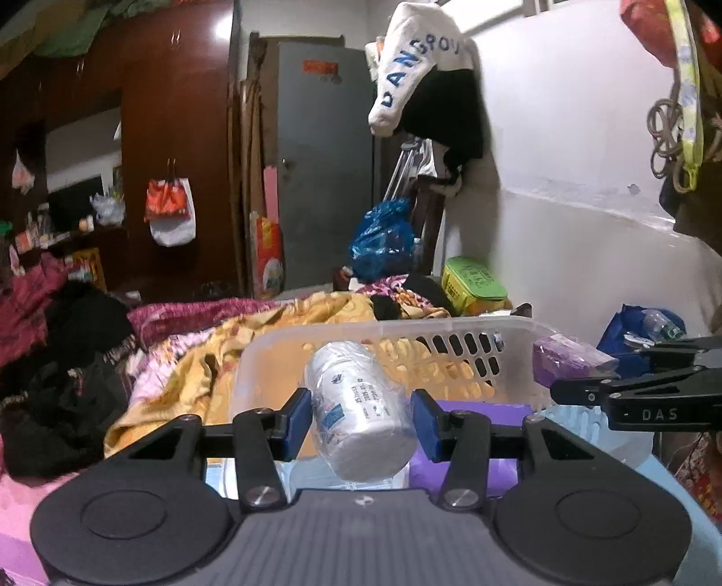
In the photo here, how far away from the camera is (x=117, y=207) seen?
1.796m

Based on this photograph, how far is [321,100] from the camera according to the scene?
2022mm

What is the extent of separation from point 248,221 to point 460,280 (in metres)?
1.650

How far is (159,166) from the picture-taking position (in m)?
1.694

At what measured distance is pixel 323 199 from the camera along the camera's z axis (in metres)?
2.375

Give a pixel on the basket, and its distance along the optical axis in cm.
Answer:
(451,324), 29.4 cm

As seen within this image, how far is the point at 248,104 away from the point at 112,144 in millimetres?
1142

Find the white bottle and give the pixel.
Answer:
(361,405)

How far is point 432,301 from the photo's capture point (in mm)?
1141

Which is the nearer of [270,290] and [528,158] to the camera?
[528,158]

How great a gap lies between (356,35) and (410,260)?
6.772ft

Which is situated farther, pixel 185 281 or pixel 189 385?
pixel 185 281

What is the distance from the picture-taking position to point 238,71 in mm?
1861

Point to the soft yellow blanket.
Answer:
(287, 320)

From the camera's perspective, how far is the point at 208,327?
103.2 centimetres

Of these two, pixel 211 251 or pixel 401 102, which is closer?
pixel 401 102

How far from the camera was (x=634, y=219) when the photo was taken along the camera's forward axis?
582mm

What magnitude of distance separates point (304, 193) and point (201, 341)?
5.486 ft

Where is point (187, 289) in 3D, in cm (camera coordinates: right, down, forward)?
(-119.8, -21.9, 208.8)

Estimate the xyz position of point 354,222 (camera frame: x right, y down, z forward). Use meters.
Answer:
(-0.056, -0.756, 2.526)
